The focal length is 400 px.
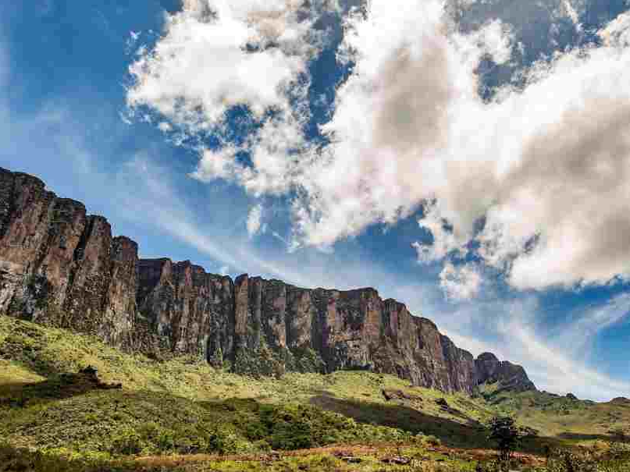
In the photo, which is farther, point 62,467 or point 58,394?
point 58,394

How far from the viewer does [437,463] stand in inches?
1266

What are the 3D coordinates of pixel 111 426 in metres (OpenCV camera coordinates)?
(-25.03, 23.76, 47.90)

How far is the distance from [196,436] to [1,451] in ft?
95.2

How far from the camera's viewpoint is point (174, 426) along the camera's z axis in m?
55.2

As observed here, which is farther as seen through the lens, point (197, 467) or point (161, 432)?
point (161, 432)

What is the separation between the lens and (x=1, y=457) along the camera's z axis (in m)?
26.4

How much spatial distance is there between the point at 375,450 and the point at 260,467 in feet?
47.0

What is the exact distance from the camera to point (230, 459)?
3544 cm

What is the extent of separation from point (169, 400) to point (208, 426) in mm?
13781

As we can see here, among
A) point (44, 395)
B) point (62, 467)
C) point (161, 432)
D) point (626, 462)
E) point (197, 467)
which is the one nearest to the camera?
point (626, 462)

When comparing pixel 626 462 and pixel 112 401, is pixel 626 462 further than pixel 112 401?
No

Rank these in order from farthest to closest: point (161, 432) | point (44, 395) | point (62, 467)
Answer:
point (44, 395) → point (161, 432) → point (62, 467)

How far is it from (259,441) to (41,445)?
3842cm

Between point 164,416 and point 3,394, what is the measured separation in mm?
27304

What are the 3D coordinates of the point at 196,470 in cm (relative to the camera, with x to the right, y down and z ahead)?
(-879, 1755, 2873)

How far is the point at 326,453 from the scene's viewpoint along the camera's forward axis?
37270 millimetres

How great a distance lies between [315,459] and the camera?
3416cm

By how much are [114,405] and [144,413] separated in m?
4.48

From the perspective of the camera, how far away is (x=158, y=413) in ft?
193

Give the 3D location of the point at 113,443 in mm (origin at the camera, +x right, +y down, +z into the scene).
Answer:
(-22252, 23264, 43003)

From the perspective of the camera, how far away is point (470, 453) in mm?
37479

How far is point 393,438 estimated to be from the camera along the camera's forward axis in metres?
68.2
